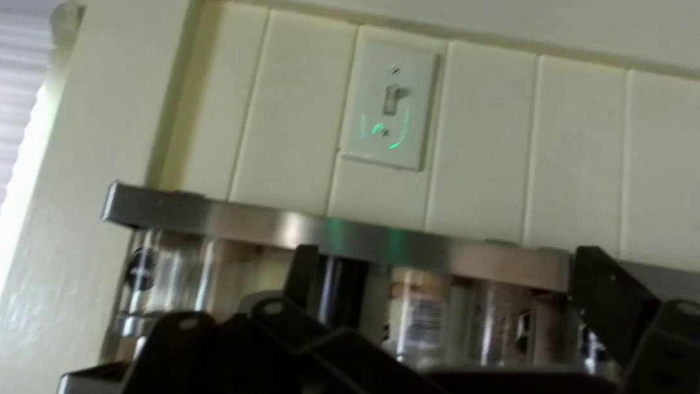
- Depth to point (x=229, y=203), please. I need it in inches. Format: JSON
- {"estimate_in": 12.2}
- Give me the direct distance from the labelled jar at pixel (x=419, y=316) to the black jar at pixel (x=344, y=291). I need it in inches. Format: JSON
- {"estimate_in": 2.3}
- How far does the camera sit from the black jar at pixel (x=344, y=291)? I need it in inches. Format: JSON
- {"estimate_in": 13.3}
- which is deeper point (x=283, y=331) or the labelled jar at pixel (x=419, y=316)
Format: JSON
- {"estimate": "labelled jar at pixel (x=419, y=316)"}
